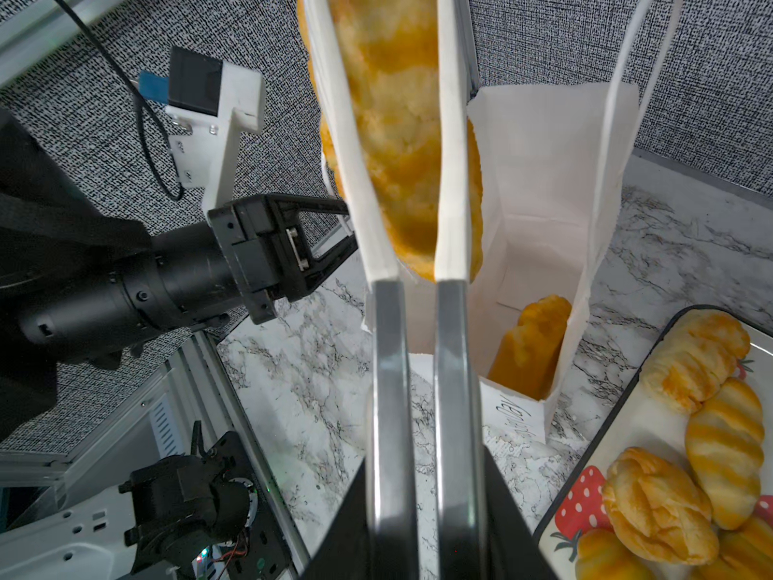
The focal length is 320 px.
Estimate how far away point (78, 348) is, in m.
0.182
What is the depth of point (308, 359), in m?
0.517
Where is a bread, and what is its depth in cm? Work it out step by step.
Pixel: (657, 508)
Edge pixels: (626, 547), (692, 481)
Apparent span = sqrt((692 - 626)**2 + (547 - 481)**2) = 93 px
Physical span ~ 8.2 cm
Distance = focal length * physical span / apparent span = 320 * 8.2 / 93 = 28.2 cm
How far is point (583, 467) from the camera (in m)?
0.347
